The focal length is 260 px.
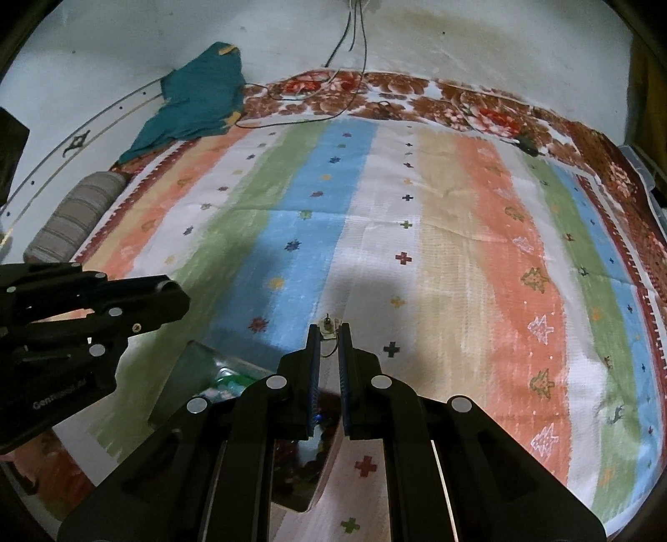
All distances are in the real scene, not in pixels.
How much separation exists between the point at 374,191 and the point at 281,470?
1.264 ft

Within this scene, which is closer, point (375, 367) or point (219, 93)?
point (375, 367)

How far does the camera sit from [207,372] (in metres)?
0.213

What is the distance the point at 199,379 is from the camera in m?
0.201

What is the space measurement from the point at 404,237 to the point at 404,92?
0.662 meters

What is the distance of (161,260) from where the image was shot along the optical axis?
1.103ft

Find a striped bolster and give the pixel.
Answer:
(75,217)

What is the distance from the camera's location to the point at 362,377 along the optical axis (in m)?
0.085

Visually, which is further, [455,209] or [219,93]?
[219,93]

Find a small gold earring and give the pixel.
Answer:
(328, 325)

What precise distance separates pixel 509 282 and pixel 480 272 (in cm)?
4.5

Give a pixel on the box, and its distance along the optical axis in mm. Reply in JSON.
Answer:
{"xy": [196, 363], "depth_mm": 197}

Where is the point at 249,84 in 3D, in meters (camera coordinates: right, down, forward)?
(-0.351, -0.793, 0.826)

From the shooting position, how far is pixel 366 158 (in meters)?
0.458

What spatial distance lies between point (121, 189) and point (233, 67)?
2.208ft

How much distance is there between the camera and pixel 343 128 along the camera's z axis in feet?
1.835

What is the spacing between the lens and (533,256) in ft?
0.944

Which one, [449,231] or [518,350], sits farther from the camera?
[449,231]

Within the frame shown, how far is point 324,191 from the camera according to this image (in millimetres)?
401

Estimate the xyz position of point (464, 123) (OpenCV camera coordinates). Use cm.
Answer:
(37.2, -42.1, 56.7)
